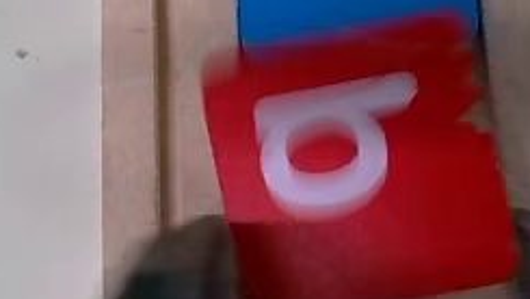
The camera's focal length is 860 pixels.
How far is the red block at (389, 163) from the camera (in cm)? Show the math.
Physical span ≈ 3.1 cm
Edges: (224, 197), (491, 143)
Span in the image = √((491 − 224)² + (197 − 143)²) = 272 px
Distance from the camera = focal length × physical span / span in the image = 860 × 3.1 / 272 = 9.8 cm
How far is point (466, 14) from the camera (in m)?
0.115
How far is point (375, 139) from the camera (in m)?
0.097
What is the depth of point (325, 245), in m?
0.097
